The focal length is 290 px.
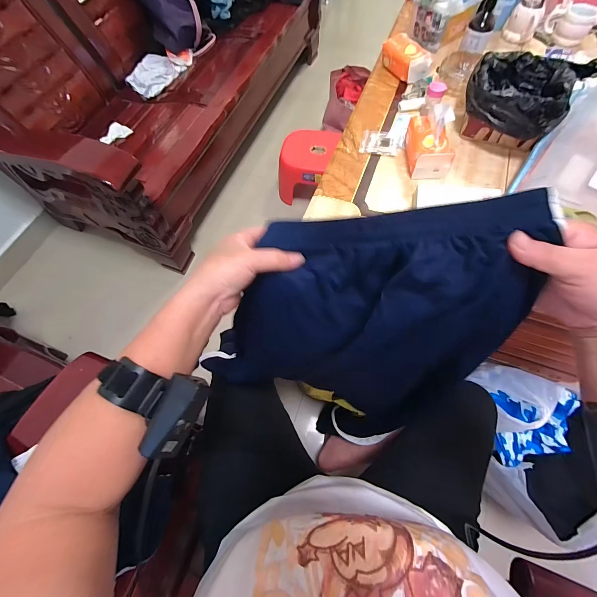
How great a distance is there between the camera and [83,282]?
4.418 ft

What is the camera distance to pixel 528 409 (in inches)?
25.77

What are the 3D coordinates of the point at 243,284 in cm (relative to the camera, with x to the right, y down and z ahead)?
(-5.6, -1.5, 29.5)

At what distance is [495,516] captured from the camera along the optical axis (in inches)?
31.19

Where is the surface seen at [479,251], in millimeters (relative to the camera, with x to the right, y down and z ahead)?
(151, -39, 241)

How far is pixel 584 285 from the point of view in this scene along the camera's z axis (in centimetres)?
22.2

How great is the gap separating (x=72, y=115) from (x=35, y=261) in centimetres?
61.3

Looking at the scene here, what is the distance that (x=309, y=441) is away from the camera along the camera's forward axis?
904 mm

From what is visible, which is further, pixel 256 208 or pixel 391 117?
pixel 256 208

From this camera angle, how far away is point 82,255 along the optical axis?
52.39 inches

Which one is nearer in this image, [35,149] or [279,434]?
[279,434]

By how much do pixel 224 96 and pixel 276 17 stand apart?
2.165 ft

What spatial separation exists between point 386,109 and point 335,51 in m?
1.471

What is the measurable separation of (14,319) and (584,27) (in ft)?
7.571

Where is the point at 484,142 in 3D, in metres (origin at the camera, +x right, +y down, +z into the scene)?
(0.511, -0.430, 0.796)

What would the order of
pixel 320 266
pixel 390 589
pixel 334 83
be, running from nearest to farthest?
pixel 390 589, pixel 320 266, pixel 334 83

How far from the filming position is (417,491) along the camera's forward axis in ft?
1.747

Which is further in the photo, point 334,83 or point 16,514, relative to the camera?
point 334,83

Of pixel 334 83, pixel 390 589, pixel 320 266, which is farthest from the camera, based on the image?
pixel 334 83

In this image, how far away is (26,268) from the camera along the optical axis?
1.204 m

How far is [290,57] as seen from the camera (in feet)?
4.910

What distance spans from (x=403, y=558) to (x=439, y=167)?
772 millimetres

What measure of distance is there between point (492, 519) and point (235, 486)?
0.767m
